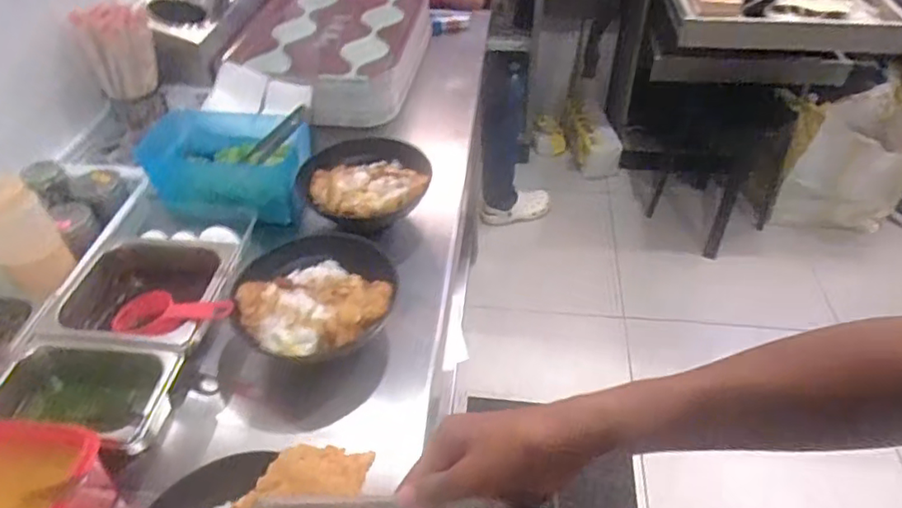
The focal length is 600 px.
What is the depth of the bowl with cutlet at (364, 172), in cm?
83.6
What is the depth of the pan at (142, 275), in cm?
70.3
